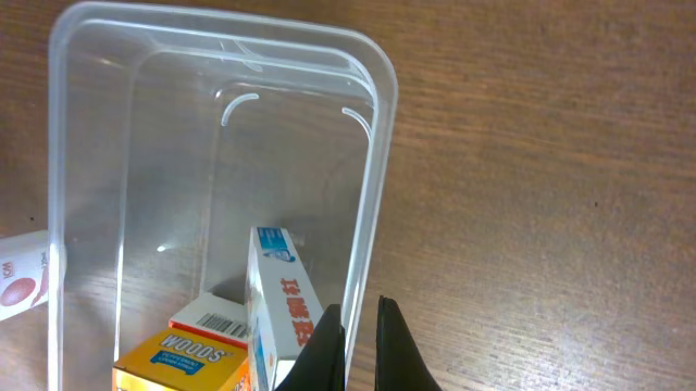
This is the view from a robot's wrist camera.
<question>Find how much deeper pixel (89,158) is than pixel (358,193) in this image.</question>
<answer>Approx. 4.1 centimeters.</answer>
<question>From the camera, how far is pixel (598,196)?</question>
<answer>Approx. 19.1 centimeters.</answer>
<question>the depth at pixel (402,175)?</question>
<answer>Approx. 21.2 centimeters.</answer>
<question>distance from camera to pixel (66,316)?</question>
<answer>Approx. 28.8 centimeters.</answer>
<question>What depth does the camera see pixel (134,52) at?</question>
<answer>Approx. 15.0 centimeters.</answer>
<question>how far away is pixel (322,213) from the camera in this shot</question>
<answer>Approx. 22.6 centimeters.</answer>
